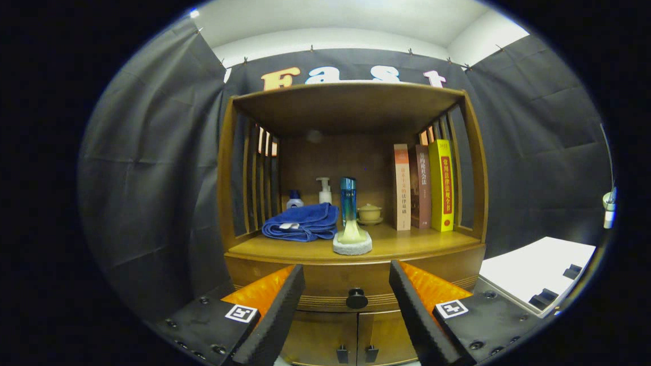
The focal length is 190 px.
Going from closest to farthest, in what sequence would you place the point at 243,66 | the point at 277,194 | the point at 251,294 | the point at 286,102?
the point at 251,294
the point at 286,102
the point at 277,194
the point at 243,66

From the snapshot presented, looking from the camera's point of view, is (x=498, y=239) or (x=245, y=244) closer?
(x=245, y=244)

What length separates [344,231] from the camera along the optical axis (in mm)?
366

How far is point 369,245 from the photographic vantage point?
0.34m

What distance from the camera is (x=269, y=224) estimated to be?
465 millimetres

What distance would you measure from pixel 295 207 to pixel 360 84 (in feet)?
1.42

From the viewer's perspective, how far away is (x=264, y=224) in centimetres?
47.4

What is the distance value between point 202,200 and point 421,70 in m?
1.94

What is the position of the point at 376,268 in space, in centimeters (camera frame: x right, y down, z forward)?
(9.0, 18.1, 29.9)

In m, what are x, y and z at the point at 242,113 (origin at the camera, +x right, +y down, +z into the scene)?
(-0.231, -0.219, 0.444)

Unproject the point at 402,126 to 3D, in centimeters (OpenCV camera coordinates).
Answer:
(27.2, -23.8, 60.6)

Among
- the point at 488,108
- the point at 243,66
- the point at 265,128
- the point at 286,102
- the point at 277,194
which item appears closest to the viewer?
the point at 286,102

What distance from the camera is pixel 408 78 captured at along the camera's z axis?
1.13 meters

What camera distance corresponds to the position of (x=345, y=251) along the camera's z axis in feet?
1.09

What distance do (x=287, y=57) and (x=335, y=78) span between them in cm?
58.1

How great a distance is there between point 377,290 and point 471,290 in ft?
0.83

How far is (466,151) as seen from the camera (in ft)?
3.09

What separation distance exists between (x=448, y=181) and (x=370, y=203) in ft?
1.07

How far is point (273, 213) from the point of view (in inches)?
25.74

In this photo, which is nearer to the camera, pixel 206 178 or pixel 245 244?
pixel 245 244

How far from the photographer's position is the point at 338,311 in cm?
29.0

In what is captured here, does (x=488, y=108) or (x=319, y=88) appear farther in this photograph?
(x=488, y=108)

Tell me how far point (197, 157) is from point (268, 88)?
755 millimetres
